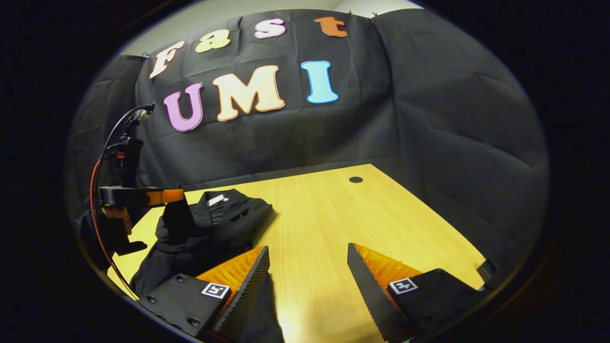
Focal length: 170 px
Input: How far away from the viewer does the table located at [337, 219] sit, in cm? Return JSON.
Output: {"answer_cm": 40.5}
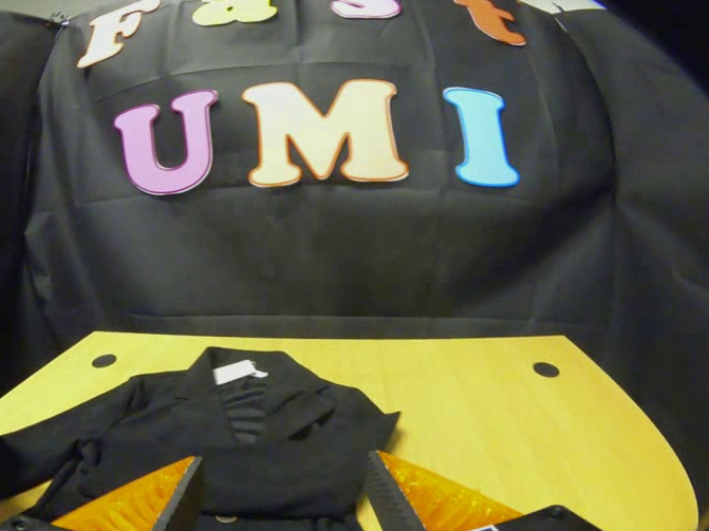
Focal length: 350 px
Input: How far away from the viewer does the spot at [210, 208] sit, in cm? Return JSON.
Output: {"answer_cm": 76.9}
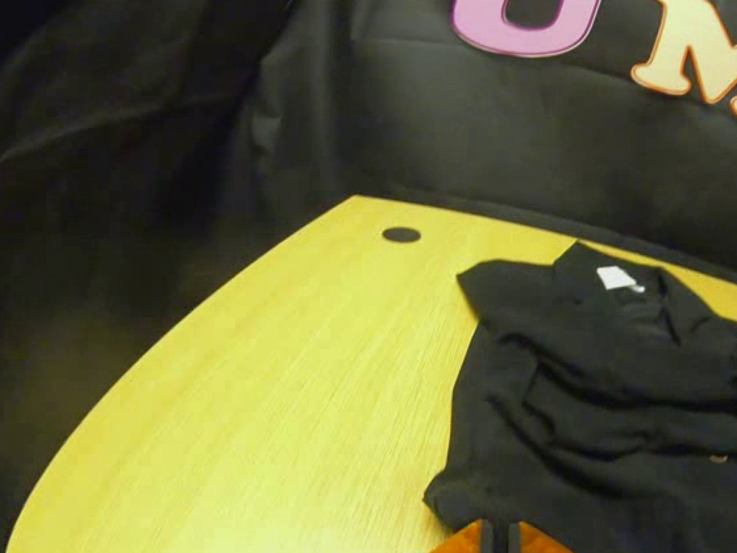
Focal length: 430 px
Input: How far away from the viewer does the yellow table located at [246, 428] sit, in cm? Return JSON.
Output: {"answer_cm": 26.0}
